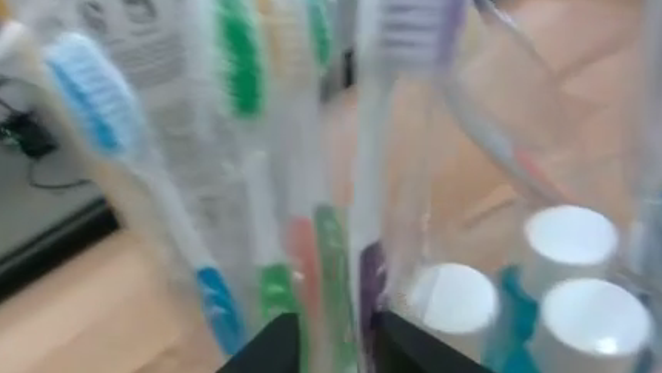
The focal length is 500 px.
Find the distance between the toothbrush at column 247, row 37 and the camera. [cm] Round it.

10cm.

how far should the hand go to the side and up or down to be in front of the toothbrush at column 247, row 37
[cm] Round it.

2cm left; 6cm up.

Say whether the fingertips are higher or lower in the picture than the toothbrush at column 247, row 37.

Lower.

